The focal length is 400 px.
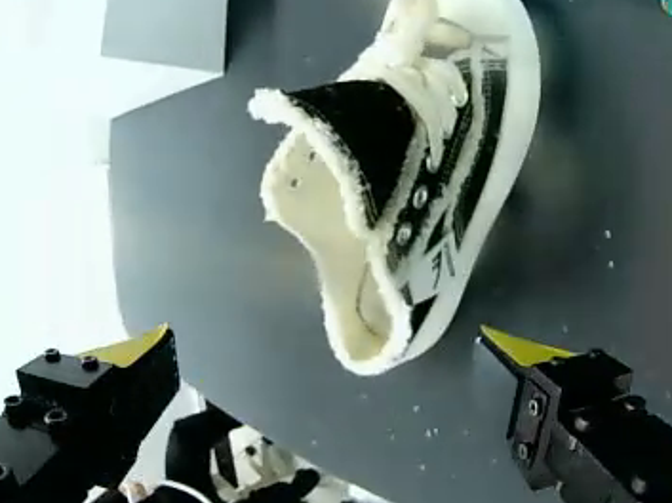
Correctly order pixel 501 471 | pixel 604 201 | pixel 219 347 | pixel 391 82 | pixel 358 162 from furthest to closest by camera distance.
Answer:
pixel 219 347 → pixel 501 471 → pixel 604 201 → pixel 391 82 → pixel 358 162

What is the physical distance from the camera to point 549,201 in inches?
8.27

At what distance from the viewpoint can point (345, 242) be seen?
0.247 m

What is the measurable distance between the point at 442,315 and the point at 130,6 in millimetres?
371

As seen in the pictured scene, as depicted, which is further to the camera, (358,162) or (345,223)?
(345,223)

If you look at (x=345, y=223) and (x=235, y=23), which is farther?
(x=235, y=23)

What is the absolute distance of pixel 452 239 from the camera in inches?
8.11

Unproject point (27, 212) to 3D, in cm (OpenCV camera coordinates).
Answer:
(-110.3, -9.8, 113.1)

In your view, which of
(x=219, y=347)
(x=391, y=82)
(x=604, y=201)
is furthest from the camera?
(x=219, y=347)

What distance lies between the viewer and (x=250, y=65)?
0.356m

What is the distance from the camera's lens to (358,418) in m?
0.333

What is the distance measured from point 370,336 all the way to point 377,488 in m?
0.173

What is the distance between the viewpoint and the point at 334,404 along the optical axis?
1.146 feet

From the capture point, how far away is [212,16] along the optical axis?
0.358 m

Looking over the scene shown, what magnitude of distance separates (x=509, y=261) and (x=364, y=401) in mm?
172

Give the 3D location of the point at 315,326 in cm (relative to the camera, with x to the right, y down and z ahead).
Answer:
(-1.8, 6.6, 35.0)

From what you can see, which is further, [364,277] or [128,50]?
[128,50]

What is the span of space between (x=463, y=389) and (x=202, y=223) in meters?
0.329

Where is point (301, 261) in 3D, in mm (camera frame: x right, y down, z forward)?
(-30, 9, 348)

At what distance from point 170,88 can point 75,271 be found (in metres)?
1.233

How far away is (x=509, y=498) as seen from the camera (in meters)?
0.248

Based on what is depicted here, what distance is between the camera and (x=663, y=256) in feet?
0.554

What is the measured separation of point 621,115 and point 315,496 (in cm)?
182.5
